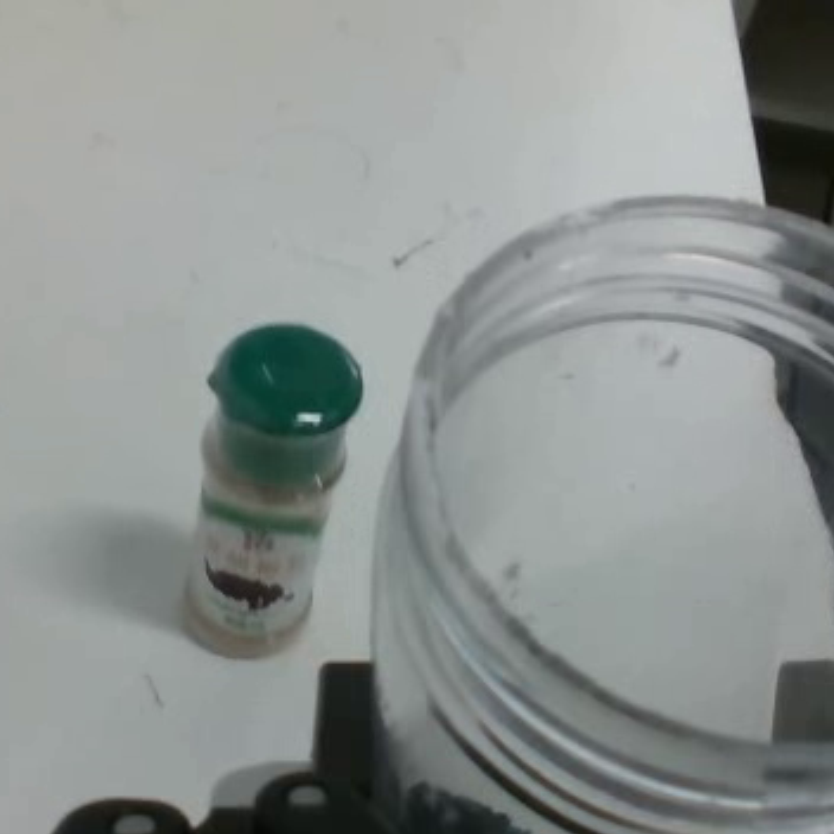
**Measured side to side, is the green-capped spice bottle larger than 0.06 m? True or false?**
False.

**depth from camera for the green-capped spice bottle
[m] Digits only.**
0.349

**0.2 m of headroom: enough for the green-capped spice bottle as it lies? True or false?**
True.

